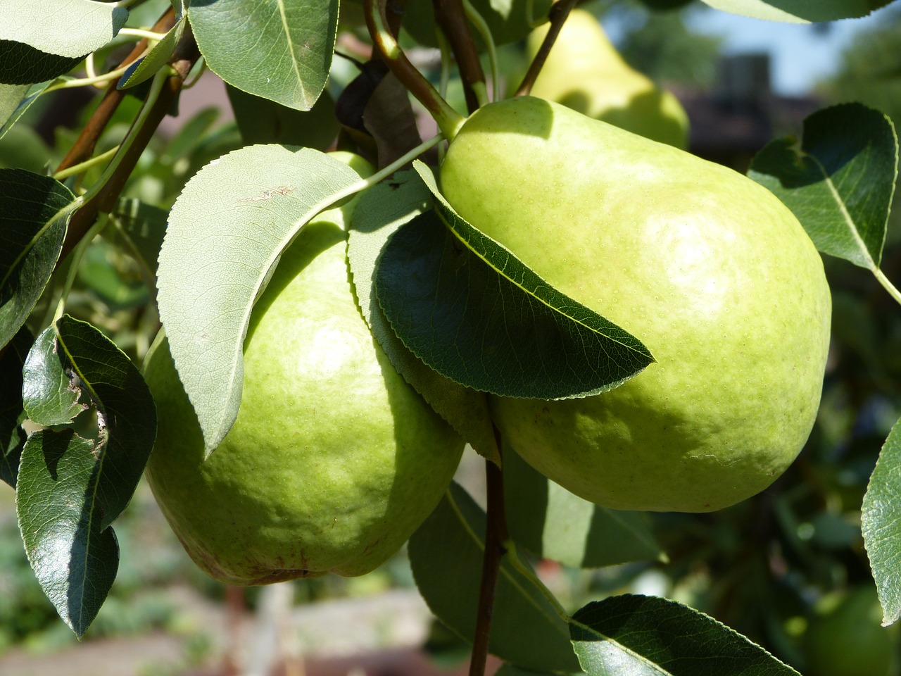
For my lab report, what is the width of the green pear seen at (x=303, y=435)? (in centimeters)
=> Approximately 6.3 cm
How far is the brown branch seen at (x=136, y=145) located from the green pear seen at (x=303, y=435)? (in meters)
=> Approximately 0.078 m
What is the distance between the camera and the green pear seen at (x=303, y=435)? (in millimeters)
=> Approximately 273 mm
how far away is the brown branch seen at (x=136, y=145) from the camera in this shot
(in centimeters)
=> Approximately 29.7 cm
